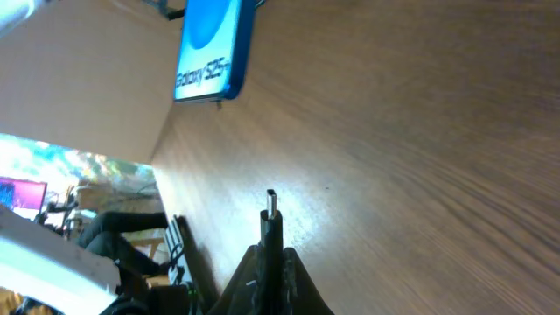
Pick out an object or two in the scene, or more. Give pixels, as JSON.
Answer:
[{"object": "charger", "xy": [272, 214]}]

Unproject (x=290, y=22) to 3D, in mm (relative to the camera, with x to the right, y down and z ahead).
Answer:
(21, -220, 464)

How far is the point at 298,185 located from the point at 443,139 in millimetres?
176

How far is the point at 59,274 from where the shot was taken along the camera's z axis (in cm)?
30.9

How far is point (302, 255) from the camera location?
0.336 m

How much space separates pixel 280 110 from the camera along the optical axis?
431 millimetres

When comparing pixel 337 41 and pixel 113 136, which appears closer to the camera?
pixel 337 41

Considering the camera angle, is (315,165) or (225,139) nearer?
(315,165)

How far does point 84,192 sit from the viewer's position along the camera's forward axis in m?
2.426

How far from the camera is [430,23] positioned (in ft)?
0.911

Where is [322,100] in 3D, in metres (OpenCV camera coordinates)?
(0.058, -0.073, 0.367)

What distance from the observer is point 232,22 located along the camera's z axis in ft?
0.390

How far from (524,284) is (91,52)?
33.96 inches

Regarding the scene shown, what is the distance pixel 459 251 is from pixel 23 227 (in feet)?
1.363

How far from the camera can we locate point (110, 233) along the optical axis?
1.667 metres

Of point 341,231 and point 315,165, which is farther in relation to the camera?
point 315,165

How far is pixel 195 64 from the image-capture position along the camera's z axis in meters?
0.148

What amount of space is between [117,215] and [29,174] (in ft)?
4.695
